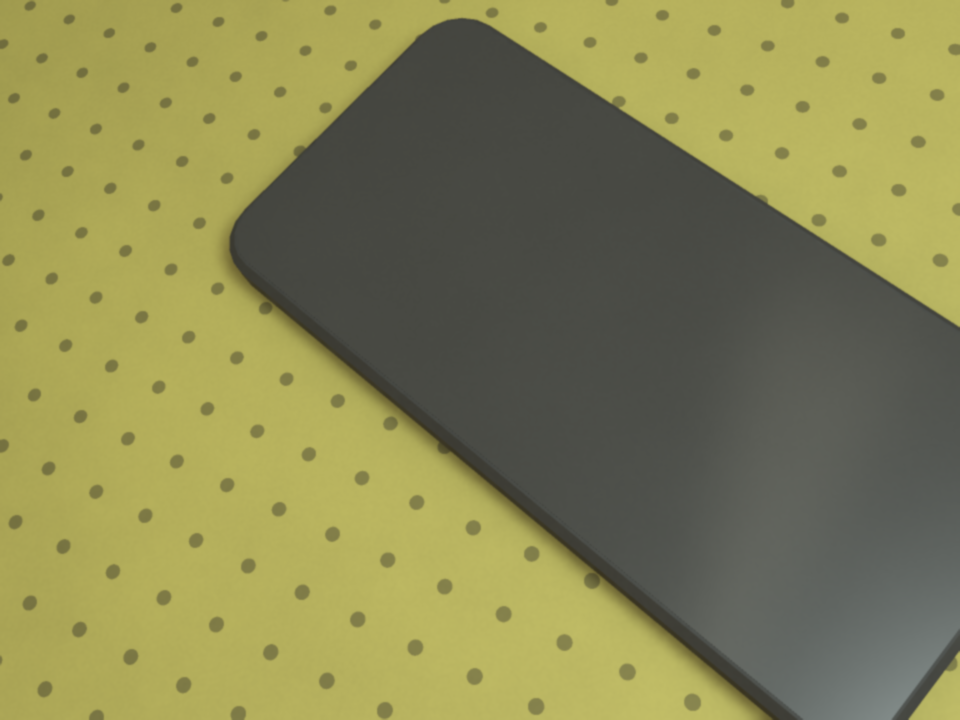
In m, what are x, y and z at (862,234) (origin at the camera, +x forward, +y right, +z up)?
(0.206, 0.069, 0.023)

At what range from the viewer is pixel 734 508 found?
18.2 cm

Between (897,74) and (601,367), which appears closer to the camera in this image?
(601,367)

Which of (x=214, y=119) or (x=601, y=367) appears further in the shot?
(x=214, y=119)

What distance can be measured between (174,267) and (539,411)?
3.18 inches

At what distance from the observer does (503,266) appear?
204 millimetres

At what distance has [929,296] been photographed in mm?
200

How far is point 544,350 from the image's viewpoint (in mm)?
197

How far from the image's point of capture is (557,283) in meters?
0.202

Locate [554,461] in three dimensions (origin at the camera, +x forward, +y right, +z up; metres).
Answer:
(0.189, 0.012, -0.017)

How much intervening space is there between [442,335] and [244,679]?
0.220ft

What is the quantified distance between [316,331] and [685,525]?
0.242 feet

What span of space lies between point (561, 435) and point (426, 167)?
0.194ft

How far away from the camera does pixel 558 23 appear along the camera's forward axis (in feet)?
0.765

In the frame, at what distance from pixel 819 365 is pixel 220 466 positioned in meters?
0.106

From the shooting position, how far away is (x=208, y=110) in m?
0.237

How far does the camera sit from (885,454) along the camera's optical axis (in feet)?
0.598

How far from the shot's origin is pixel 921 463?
18.1cm

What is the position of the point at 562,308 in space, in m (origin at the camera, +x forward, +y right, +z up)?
(0.200, 0.014, 0.009)

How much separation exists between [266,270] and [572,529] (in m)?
0.075
